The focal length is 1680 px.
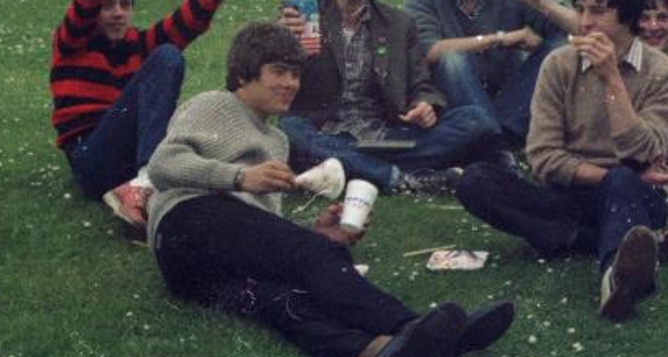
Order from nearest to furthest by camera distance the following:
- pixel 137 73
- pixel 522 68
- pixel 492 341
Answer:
1. pixel 492 341
2. pixel 137 73
3. pixel 522 68

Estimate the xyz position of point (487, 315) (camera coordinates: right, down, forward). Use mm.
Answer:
(718, 637, 7856)

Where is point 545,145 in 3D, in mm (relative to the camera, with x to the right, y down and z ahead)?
(1198, -187, 9506)

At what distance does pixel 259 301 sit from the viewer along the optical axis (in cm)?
849

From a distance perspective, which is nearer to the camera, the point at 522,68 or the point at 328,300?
the point at 328,300

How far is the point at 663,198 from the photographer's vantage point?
953 cm

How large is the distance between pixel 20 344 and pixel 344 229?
68.7 inches

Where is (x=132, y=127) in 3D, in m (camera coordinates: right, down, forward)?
(-1.24, -0.31, 10.28)

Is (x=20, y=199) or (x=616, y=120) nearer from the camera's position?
(x=616, y=120)

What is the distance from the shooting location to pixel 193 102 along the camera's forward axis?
885 centimetres

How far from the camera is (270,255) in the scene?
27.5 feet

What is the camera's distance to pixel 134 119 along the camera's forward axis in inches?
403

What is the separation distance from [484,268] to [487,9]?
2888mm

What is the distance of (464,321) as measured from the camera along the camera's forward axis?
25.3 feet

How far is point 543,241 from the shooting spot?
9648 mm

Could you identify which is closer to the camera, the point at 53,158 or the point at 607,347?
the point at 607,347

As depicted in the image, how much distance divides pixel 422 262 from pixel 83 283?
200 cm

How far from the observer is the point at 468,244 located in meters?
10.3

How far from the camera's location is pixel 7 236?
408 inches

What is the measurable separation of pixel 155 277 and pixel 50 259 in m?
0.78

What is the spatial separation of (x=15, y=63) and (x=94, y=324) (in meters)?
9.13

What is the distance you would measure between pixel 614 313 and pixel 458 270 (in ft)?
4.12

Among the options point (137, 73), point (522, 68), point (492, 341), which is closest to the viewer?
point (492, 341)
